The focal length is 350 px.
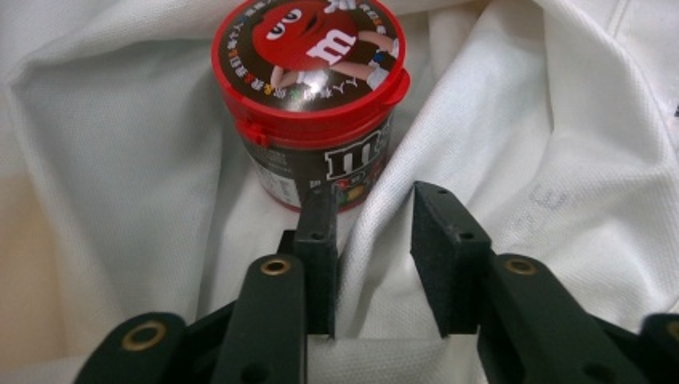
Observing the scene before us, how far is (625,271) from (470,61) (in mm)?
98

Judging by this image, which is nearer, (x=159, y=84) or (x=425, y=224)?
(x=425, y=224)

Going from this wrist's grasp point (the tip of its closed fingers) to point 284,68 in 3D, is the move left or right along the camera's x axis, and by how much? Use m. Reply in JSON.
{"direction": "left", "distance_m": 0.026}

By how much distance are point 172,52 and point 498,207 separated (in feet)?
0.509

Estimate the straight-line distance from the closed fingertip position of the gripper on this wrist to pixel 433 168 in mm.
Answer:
28

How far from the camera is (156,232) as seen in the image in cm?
13.2

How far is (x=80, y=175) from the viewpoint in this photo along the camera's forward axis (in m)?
0.112

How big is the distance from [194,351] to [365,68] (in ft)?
0.286

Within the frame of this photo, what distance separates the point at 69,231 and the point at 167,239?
36mm

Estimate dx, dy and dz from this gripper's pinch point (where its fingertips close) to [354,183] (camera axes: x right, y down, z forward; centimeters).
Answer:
(-0.3, -1.1, 3.0)

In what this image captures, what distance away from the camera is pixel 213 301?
0.142 m

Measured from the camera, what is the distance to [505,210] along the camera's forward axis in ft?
0.502

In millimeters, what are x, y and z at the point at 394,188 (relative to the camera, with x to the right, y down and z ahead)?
(16, -1, 101)

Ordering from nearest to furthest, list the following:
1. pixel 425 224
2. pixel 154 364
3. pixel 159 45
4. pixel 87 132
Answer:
pixel 154 364 < pixel 425 224 < pixel 87 132 < pixel 159 45

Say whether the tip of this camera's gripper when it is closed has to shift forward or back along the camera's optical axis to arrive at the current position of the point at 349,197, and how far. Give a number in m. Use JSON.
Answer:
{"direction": "forward", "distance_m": 0.034}

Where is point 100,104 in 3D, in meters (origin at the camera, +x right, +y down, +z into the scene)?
(-0.085, -0.031, 0.122)

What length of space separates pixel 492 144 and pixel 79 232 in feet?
0.530

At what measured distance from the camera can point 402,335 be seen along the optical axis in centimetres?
11.0

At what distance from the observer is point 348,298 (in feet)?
0.297

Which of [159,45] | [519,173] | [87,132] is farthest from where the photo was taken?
[519,173]

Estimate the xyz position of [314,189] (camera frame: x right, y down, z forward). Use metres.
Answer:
(-0.009, -0.001, 0.129)

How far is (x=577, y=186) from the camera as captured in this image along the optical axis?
0.469 ft

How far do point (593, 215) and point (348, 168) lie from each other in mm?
101

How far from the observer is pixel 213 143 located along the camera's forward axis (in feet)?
0.540

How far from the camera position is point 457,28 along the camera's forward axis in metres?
0.192

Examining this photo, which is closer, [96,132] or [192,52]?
[96,132]

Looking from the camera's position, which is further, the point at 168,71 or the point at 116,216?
the point at 168,71
